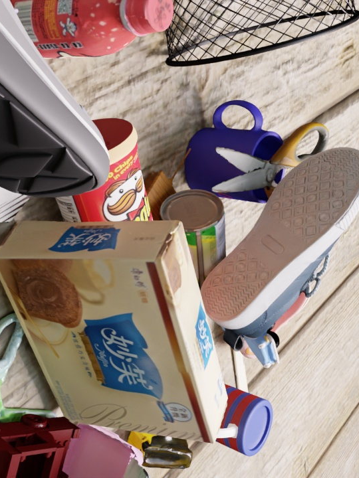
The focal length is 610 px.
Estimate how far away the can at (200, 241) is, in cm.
65.6
